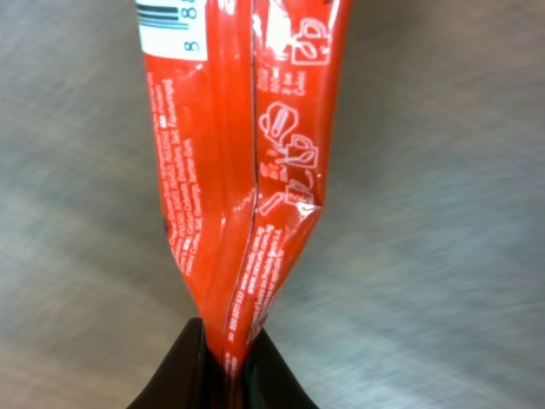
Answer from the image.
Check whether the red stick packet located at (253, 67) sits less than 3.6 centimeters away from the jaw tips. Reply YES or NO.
NO
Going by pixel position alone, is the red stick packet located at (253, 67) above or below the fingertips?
above
